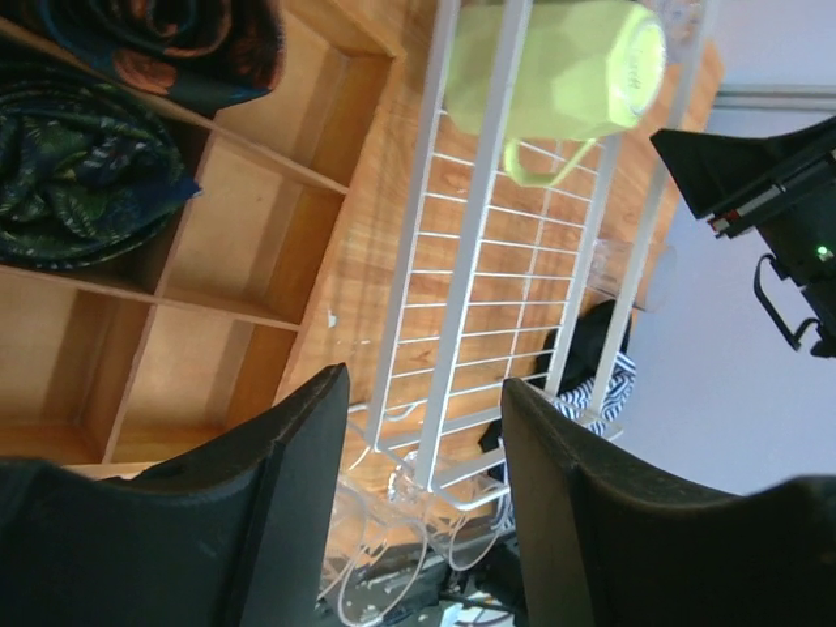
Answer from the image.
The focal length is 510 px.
If the end effector travels 8 centimetres straight along where it's pointed, does it stop short of the pale yellow-green mug at (591, 75)? (Y/N) Answer: Y
To center the gripper on the dish rack at (460, 248), go left or right? Answer: right
Which side of the fingers is the pale yellow-green mug at (591, 75) on, and how far over? Answer: right 8.1 centimetres
What forward distance along the tool axis separates the fingertips from the dish rack at (460, 248)? Answer: about 14.1 centimetres
